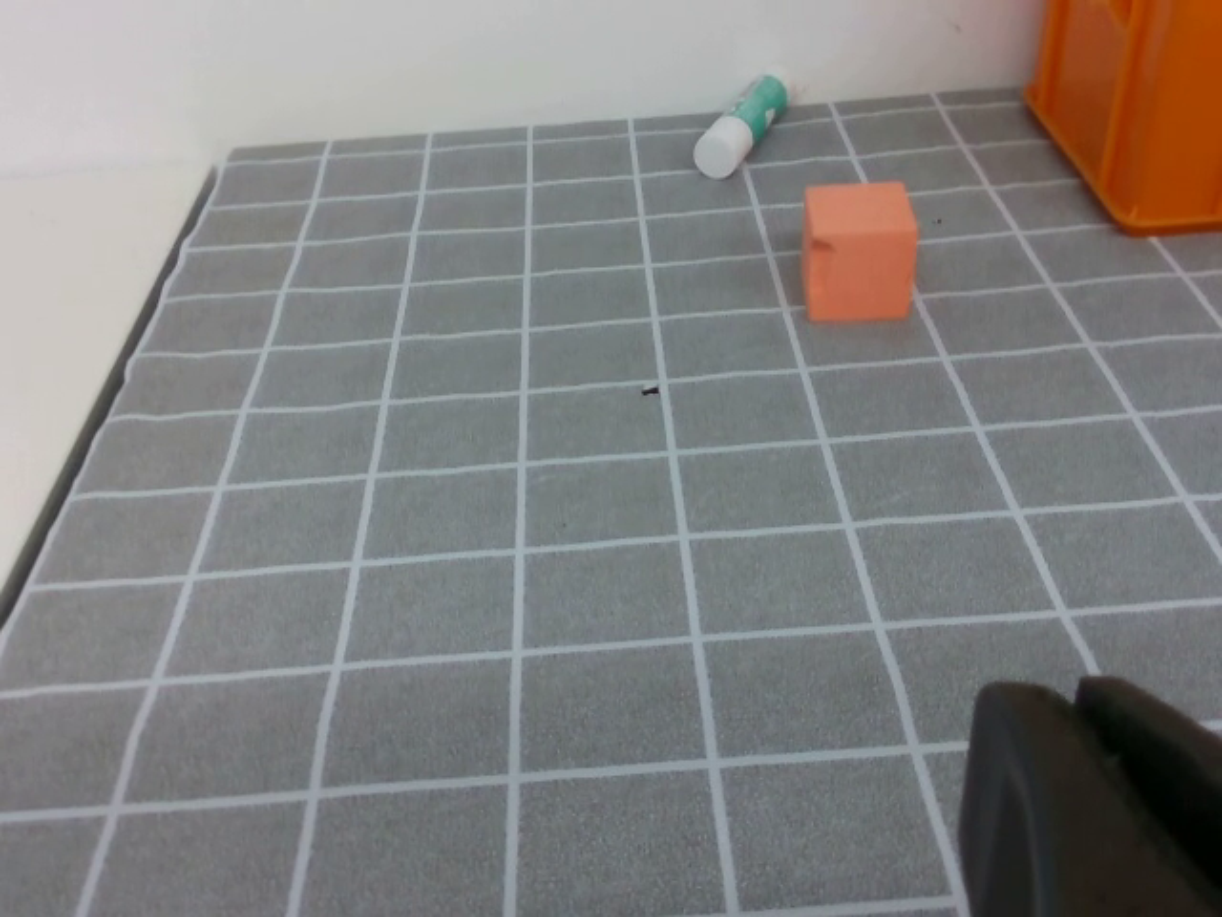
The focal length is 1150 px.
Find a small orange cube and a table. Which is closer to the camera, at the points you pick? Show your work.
Small orange cube: at (858, 247), depth ≈ 41.3 cm
Table: at (573, 574), depth ≈ 34.0 cm
Depths: 34.0 < 41.3
Closer: table
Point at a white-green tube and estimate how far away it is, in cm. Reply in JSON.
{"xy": [739, 125], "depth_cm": 53.4}
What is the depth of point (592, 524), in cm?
35.6
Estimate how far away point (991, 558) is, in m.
0.33
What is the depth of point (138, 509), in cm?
38.0
